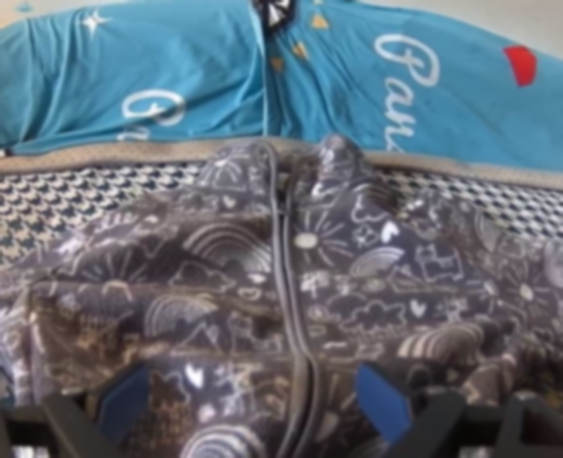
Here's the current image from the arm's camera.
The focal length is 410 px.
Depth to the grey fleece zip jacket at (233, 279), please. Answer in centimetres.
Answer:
Approx. 27.7 centimetres
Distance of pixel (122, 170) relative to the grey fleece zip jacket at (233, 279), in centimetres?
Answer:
Approx. 22.5 centimetres
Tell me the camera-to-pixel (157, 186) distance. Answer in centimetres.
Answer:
Approx. 39.5 centimetres
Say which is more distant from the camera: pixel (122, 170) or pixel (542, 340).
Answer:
Pixel (122, 170)
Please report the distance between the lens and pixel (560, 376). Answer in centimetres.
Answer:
Approx. 25.2 centimetres
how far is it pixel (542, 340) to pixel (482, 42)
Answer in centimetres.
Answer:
Approx. 37.7 centimetres
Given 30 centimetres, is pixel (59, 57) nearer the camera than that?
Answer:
No
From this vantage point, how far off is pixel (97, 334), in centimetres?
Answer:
Approx. 21.3 centimetres
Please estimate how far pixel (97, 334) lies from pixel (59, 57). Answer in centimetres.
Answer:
Approx. 36.5 centimetres
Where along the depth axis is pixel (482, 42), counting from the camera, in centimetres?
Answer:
Approx. 44.8 centimetres
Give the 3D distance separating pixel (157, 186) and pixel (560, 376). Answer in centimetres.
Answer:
Approx. 40.2 centimetres
